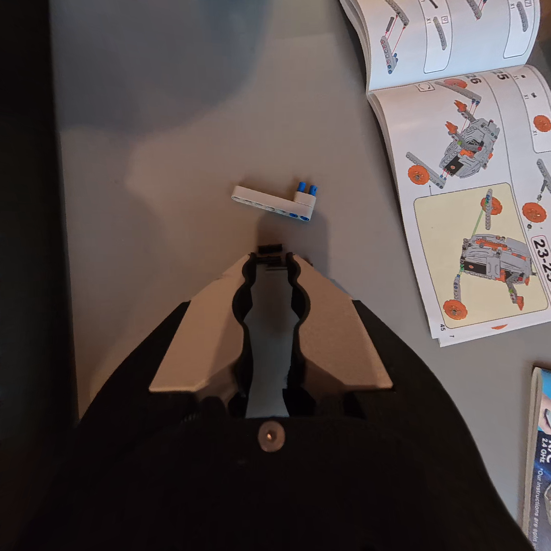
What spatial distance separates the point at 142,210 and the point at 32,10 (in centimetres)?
16.4

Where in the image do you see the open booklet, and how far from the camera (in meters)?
[465,185], 0.160 meters

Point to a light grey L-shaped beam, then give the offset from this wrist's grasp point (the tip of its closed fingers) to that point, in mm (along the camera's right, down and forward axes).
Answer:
(273,204), offset (0, -34, 0)

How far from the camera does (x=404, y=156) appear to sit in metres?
0.157

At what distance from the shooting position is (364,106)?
171 millimetres

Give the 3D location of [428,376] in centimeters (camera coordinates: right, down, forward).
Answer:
(4.4, 2.9, 6.6)

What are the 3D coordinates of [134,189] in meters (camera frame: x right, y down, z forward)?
(-0.098, -0.059, 0.160)

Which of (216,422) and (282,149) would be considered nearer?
(216,422)

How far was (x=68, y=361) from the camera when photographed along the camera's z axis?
14.2 centimetres

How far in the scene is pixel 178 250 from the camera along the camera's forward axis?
0.155m

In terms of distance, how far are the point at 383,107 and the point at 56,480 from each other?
226 millimetres

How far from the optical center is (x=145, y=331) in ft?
0.487

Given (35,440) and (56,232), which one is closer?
(35,440)

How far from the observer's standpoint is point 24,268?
0.441ft

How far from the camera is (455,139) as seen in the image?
0.524ft

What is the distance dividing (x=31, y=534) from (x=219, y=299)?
6.9 centimetres

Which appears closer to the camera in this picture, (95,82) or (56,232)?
(56,232)

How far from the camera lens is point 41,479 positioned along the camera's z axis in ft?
0.400

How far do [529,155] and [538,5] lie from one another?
0.336 feet
